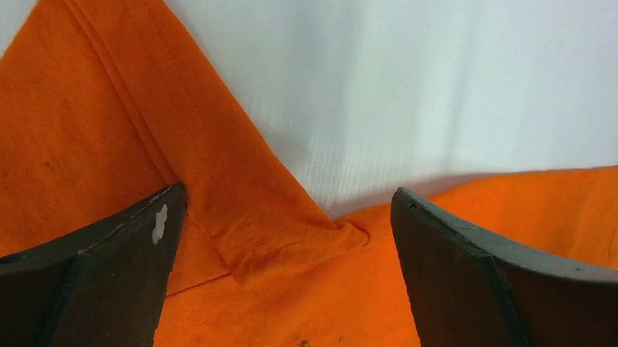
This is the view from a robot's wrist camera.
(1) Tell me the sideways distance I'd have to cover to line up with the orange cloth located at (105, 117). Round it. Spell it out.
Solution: Left three inches
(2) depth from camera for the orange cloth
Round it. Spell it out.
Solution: Five inches
